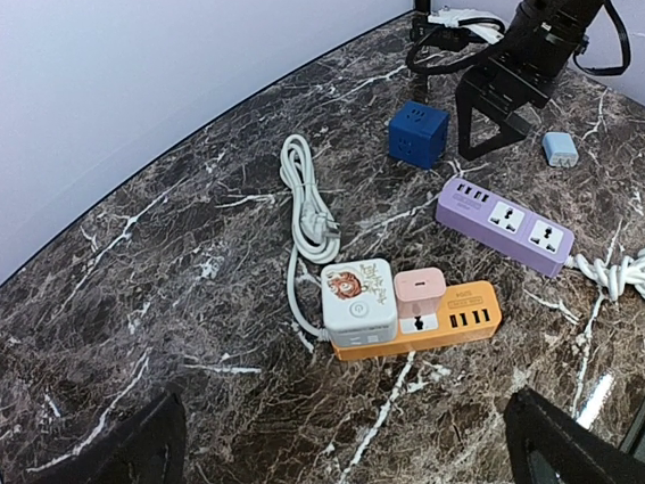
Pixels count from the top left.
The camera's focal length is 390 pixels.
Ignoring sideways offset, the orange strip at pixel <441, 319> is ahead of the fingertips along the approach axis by 21 centimetres.
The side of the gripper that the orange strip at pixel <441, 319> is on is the right.
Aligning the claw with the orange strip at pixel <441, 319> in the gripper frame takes 9 centimetres right and 14 centimetres down.
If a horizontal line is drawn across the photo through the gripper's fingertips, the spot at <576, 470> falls below it.
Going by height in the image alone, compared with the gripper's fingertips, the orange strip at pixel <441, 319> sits higher.
